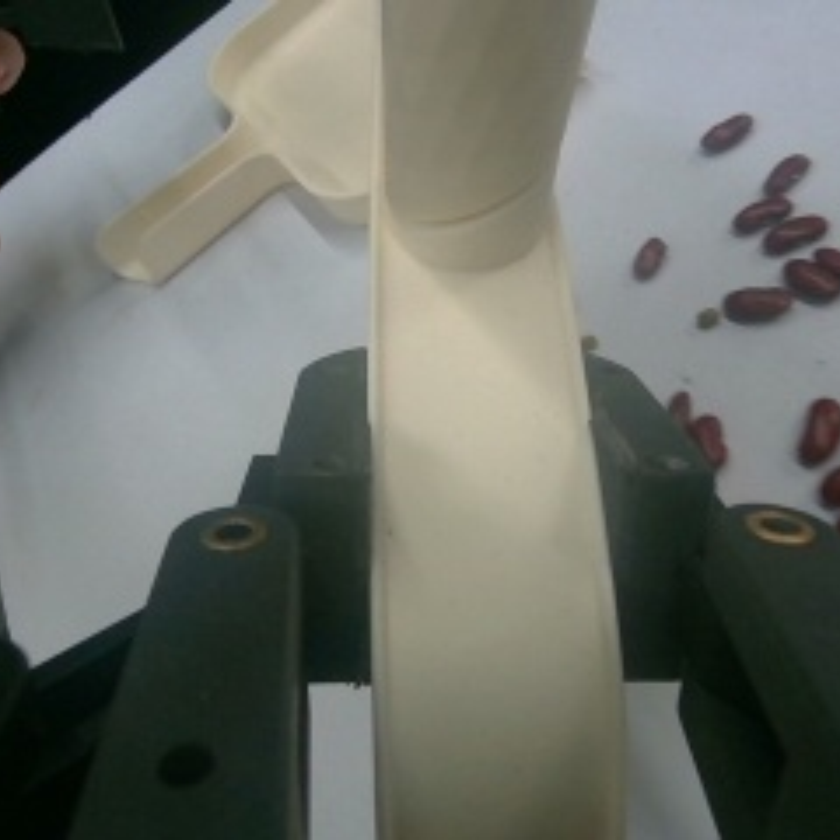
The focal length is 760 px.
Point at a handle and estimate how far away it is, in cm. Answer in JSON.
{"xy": [166, 229], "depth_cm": 30.3}
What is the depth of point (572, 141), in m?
0.258
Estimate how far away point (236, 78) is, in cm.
36.6
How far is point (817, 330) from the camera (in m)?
0.188
